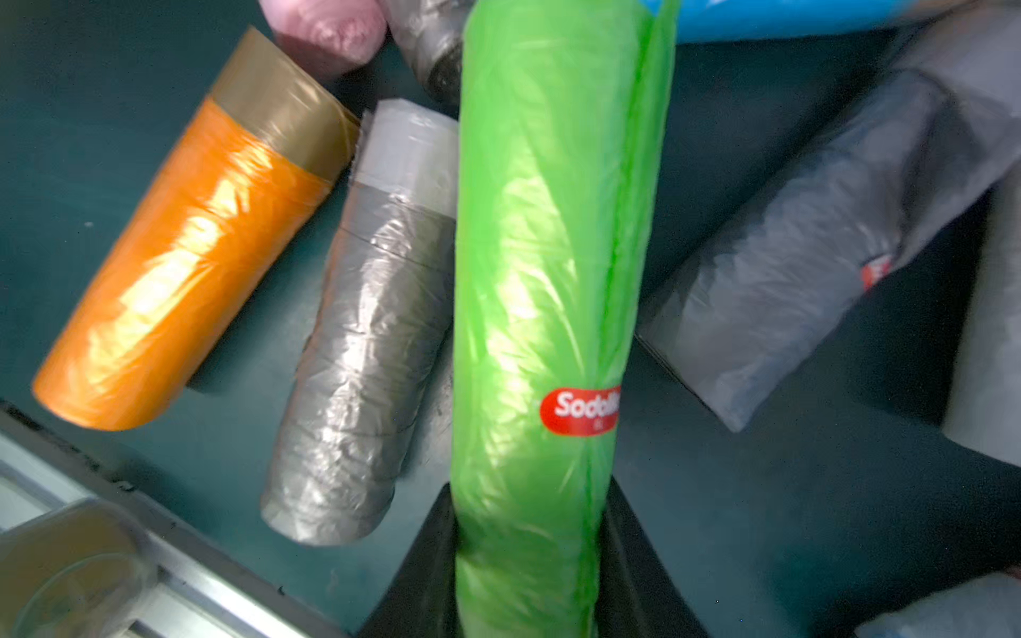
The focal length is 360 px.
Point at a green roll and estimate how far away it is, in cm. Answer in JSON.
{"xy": [569, 65], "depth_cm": 6.0}
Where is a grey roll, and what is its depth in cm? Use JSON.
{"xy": [384, 317], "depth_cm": 12.2}
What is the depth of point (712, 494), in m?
0.158
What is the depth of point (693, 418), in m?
0.157
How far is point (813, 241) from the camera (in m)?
0.114
